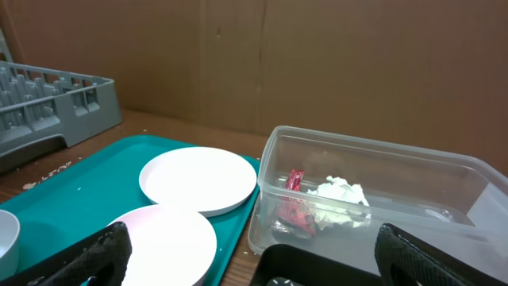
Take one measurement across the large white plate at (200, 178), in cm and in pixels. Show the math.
Real size: about 18.2 cm
Opposite edges: (145, 165), (251, 192)
Size in the image = sqrt((251 - 145)^2 + (192 - 165)^2) = 109 px
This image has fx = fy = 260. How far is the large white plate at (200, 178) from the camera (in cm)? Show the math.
Depth = focal length * real size / size in the image = 260 * 18.2 / 109 = 43.4 cm
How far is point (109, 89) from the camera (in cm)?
58.8
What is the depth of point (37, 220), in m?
0.326
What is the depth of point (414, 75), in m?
0.505
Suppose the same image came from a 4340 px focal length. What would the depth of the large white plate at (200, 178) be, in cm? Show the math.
Depth = focal length * real size / size in the image = 4340 * 18.2 / 109 = 724.7 cm
